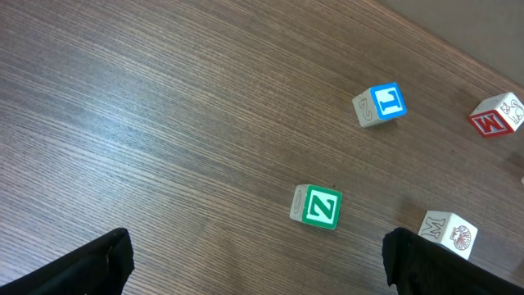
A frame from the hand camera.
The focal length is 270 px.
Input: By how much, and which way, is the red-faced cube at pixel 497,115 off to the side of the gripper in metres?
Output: Right: 0.235 m.
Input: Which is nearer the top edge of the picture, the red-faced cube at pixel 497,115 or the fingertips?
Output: The red-faced cube at pixel 497,115.
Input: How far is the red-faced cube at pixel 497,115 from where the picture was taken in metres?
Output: 0.264 m.
